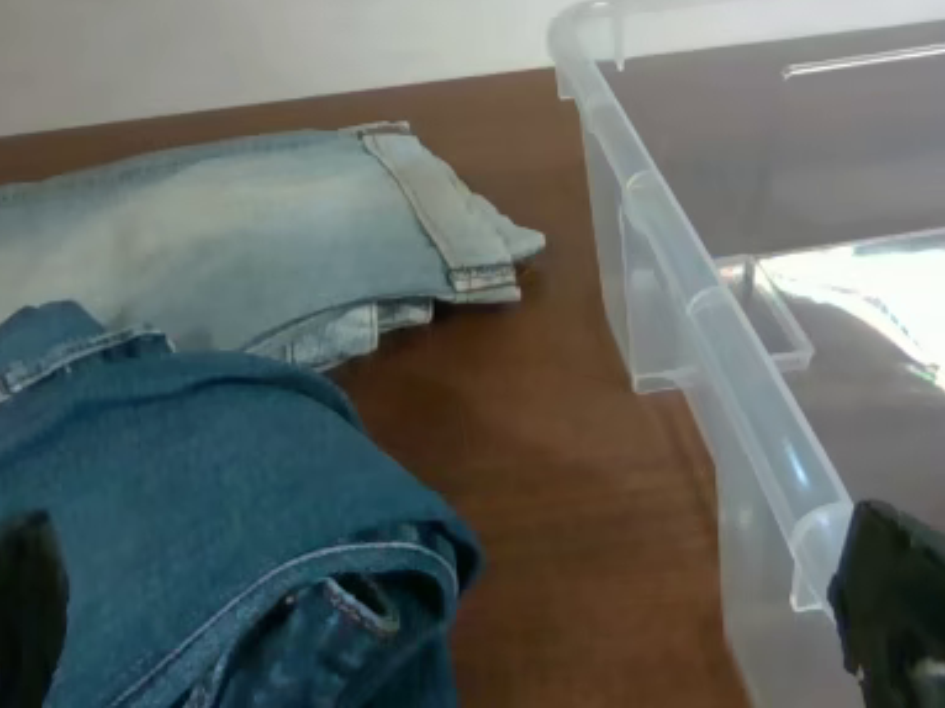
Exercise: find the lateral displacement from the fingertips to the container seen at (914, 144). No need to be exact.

20 centimetres right, approximately.

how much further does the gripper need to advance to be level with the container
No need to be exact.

About 27 centimetres, forward only.

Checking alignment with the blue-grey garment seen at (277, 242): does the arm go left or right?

The blue-grey garment seen at (277, 242)? left.

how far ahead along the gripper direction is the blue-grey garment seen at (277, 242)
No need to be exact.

Estimated 28 centimetres.

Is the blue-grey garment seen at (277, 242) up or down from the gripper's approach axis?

The gripper should go down.

